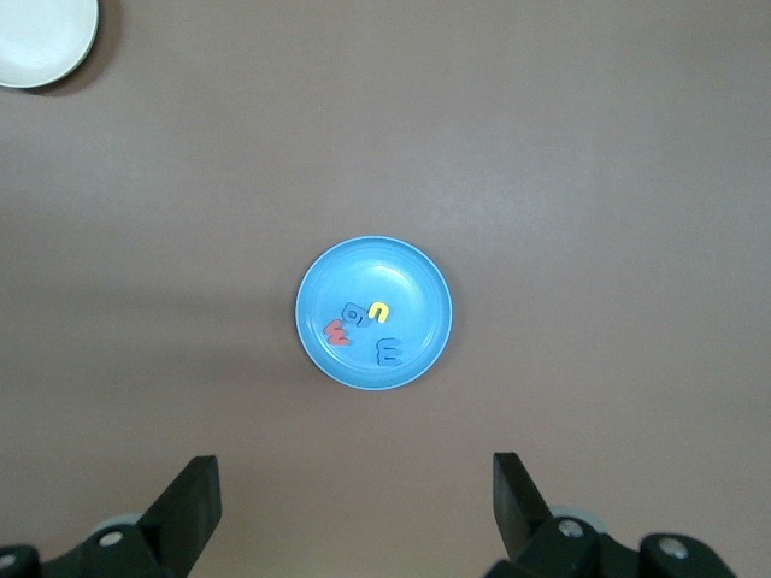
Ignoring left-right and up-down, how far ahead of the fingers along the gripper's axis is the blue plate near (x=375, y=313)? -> Roughly 445 mm.
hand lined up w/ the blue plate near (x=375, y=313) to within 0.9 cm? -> No.
